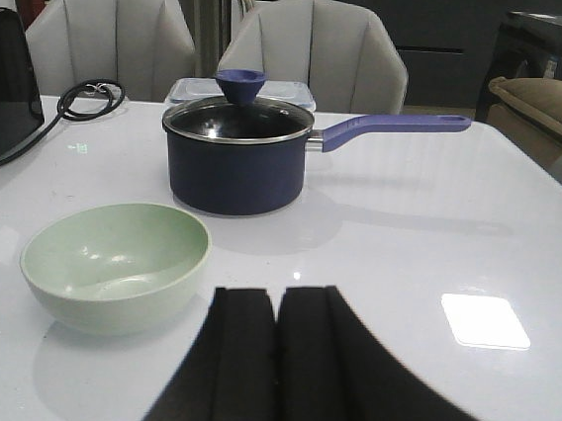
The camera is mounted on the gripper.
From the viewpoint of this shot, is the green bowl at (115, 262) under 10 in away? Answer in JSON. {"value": false}
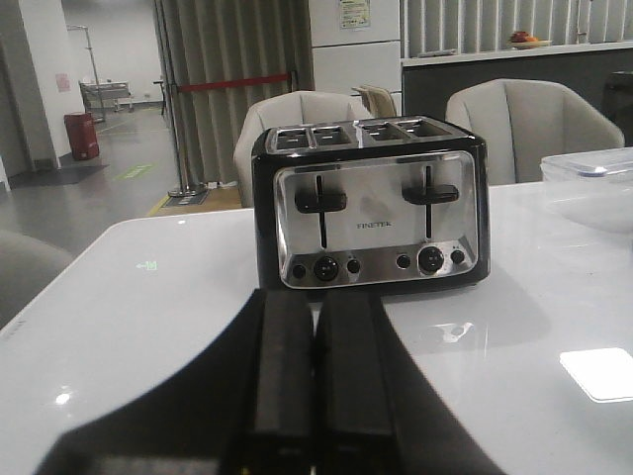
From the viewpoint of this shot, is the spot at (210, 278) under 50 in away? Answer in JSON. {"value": true}
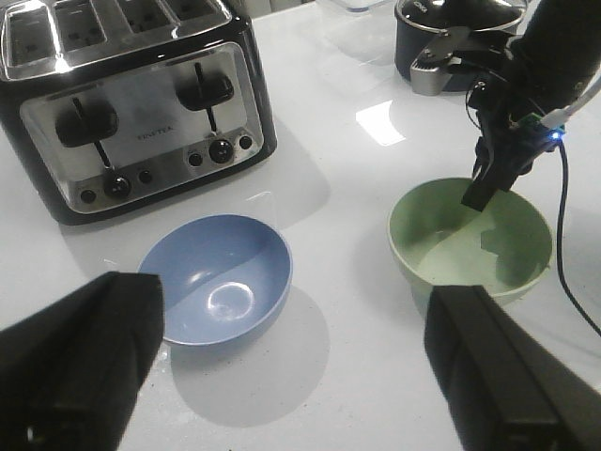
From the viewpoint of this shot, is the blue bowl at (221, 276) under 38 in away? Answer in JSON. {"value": true}
